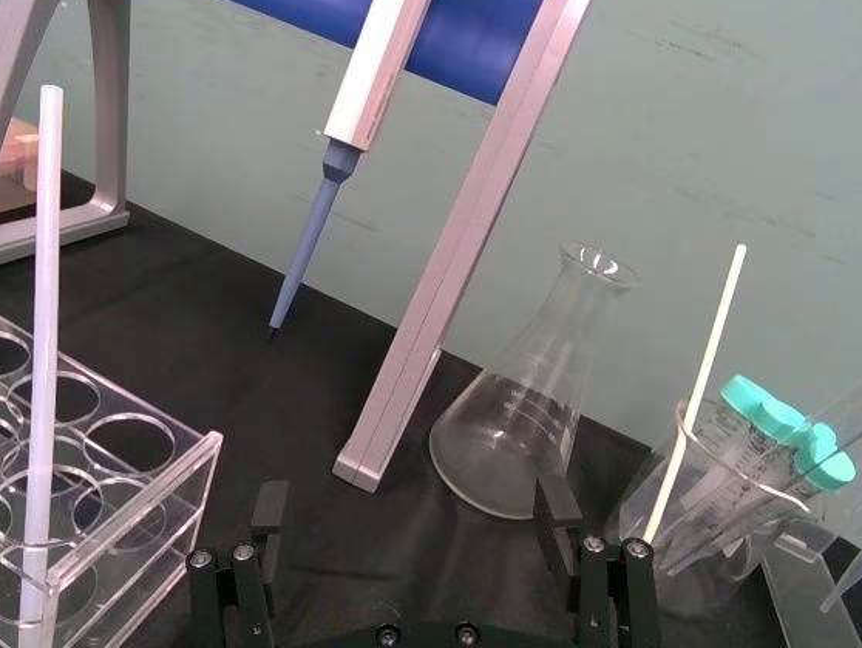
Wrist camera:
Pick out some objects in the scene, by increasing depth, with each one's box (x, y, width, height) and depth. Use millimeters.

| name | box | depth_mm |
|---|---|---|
| white plastic stick | [19, 85, 44, 563] | 189 |
| glass beaker | [606, 399, 210, 220] | 288 |
| glass Erlenmeyer flask | [429, 243, 209, 277] | 322 |

